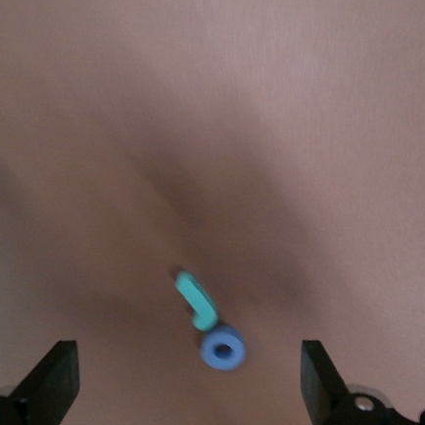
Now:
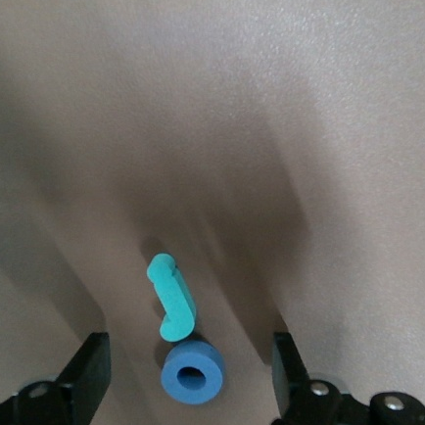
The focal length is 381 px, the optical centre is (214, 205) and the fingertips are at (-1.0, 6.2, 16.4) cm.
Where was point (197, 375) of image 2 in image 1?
[226, 348]
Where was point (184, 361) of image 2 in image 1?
[215, 341]
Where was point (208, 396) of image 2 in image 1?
[237, 362]
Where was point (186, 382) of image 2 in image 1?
[219, 354]
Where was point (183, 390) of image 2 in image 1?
[218, 360]
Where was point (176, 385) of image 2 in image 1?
[212, 357]
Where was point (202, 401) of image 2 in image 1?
[234, 366]
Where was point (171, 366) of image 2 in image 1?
[206, 345]
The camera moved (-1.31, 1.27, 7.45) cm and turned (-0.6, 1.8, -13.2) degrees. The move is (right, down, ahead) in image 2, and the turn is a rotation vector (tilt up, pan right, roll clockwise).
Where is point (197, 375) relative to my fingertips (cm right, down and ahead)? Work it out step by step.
Same point in image 1: (226, 348)
Lens distortion: small
Without the rotation = (226, 348) rotated by (0.6, -1.8, 13.2) degrees = (182, 341)
Disparity in y = 341 - 375 = -34 px
Pixels from centre = 341 - 205 = 136 px
Depth = (focal length * move down - pixels from centre * move ahead) / disparity = (381 * 1.27 - 136 * 7.45) / (-34) = (483.87 - 1013.2) / (-34) = -529.33 / (-34) = 15.6 cm
Right of the camera = (x - centre x) * depth / focal length = (197 - 214) * 15.6 / 381 = -0.7 cm
Down from the camera = (y - centre y) * depth / focal length = (375 - 205) * 15.6 / 381 = 7.0 cm
Offset = (right, down, depth) - fingertips = (-0.7, 7.0, 15.6) - (-1.0, 6.2, 16.4) = (0.3, 0.8, -0.8) cm
Between the fingers? yes
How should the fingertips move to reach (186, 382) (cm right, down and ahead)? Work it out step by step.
Same point in image 1: (219, 354)
Lens distortion: small
Without the rotation = (219, 354) rotated by (0.6, -1.8, 13.2) degrees = (174, 346)
Disparity in y = 346 - 382 = -36 px
Pixels from centre = 346 - 205 = 141 px
Depth = (focal length * move down - pixels from centre * move ahead) / disparity = (381 * 1.27 - 141 * 7.45) / (-36) = (483.87 - 1050.45) / (-36) = -566.58 / (-36) = 15.7 cm
Right of the camera = (x - centre x) * depth / focal length = (186 - 214) * 15.7 / 381 = -1.2 cm
Down from the camera = (y - centre y) * depth / focal length = (382 - 205) * 15.7 / 381 = 7.3 cm
Offset = (right, down, depth) - fingertips = (-1.2, 7.3, 15.7) - (-1.0, 6.2, 16.4) = (-0.2, 1.1, -0.7) cm
Between the fingers? maybe
